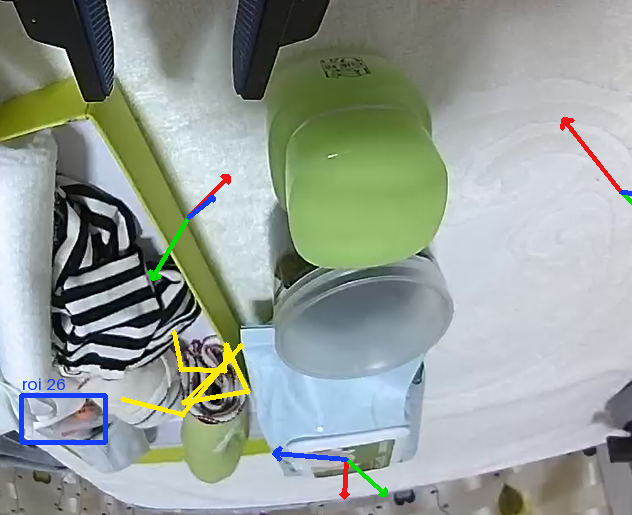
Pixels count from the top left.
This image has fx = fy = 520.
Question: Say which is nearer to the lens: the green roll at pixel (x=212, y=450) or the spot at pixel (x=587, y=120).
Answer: the spot at pixel (x=587, y=120)

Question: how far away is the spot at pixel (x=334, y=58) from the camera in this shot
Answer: about 15.8 centimeters

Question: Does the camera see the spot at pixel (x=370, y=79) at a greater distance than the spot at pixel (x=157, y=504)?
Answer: no

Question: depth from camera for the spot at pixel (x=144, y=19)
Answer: about 14.9 centimeters

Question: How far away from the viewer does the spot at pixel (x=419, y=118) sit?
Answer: about 14.8 centimeters

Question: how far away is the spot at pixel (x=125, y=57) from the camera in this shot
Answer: about 15.8 centimeters

